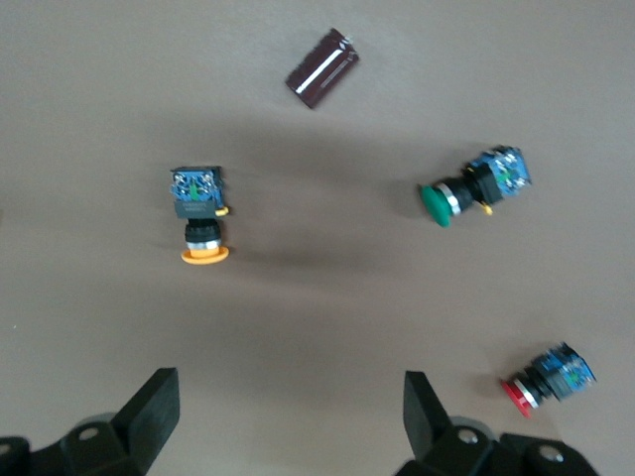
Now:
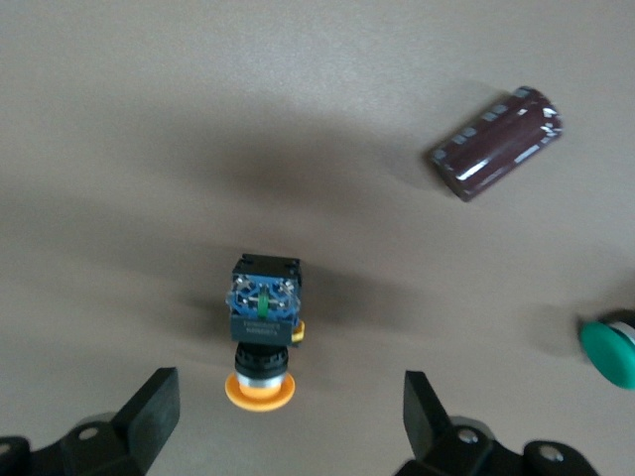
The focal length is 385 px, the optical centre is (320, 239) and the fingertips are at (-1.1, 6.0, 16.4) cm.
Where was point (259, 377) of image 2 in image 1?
[200, 241]
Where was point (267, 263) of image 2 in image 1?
[196, 167]
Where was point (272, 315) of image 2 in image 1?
[200, 198]
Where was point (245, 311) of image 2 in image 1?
[183, 197]
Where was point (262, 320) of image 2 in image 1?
[194, 202]
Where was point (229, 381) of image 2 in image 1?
[184, 251]
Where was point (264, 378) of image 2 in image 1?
[203, 241]
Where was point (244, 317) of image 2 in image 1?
[182, 201]
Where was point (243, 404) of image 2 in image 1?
[194, 261]
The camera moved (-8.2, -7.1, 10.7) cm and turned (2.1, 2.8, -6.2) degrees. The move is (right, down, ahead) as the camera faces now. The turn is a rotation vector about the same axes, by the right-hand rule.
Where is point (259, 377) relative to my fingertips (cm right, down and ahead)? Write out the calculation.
Same point in image 1: (200, 241)
Lens distortion: small
Without the rotation = (200, 241) rotated by (-2.1, -2.8, 6.2) degrees = (179, 241)
Shift in y = 241 - 377 = -136 px
Pixels from centre = 241 - 239 = 2 px
Depth = (focal length * move down - pixels from centre * move ahead) / shift = (385 * (-7.1) - 2 * 10.7) / (-136) = (-2733.5 - 21.4) / (-136) = -2754.9 / (-136) = 20.3 cm
Right of the camera = (x - centre x) * depth / focal length = (259 - 320) * 20.3 / 385 = -3.2 cm
Down from the camera = (y - centre y) * depth / focal length = (377 - 239) * 20.3 / 385 = 7.3 cm
Offset = (right, down, depth) - fingertips = (-3.2, 7.3, 20.3) - (-1.1, 6.0, 16.4) = (-2.1, 1.3, 3.9) cm
If I closed now, would that point be between the fingertips? no
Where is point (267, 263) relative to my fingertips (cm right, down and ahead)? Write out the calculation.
Same point in image 1: (196, 167)
Lens distortion: small
Without the rotation = (196, 167) rotated by (-2.1, -2.8, 6.2) degrees = (184, 166)
Shift in y = 166 - 263 = -97 px
Pixels from centre = 166 - 239 = -73 px
Depth = (focal length * move down - pixels from centre * move ahead) / shift = (385 * (-7.1) - (-73) * 10.7) / (-97) = (-2733.5 - (-781.1)) / (-97) = -1952.4 / (-97) = 20.1 cm
Right of the camera = (x - centre x) * depth / focal length = (267 - 320) * 20.1 / 385 = -2.8 cm
Down from the camera = (y - centre y) * depth / focal length = (263 - 239) * 20.1 / 385 = 1.3 cm
Offset = (right, down, depth) - fingertips = (-2.8, 1.3, 20.1) - (-1.1, 6.0, 16.4) = (-1.7, -4.7, 3.7) cm
If I closed now, would that point be between the fingertips? no
